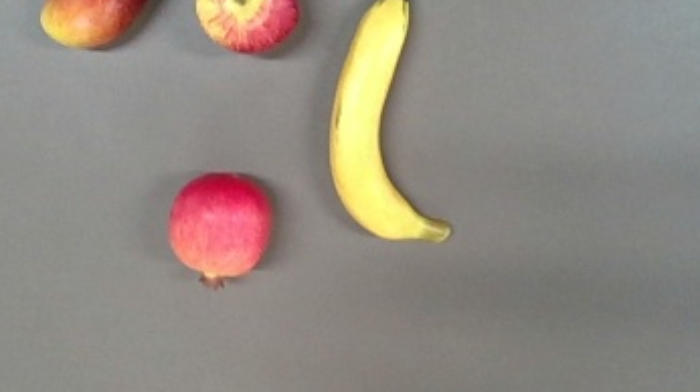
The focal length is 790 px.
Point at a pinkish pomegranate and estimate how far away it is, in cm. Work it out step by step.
Pixel: (219, 217)
Opposite edges: (184, 262), (260, 186)
Size in pixels = sqrt((260 - 184)^2 + (262 - 186)^2) = 107 px
Physical size ≈ 7.9 cm
Depth = focal length * physical size / size in pixels = 790 * 7.9 / 107 = 58.3 cm
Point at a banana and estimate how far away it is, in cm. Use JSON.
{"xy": [373, 201], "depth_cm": 58.6}
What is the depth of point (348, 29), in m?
0.600
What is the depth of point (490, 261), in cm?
63.0
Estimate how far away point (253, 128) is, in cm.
61.7
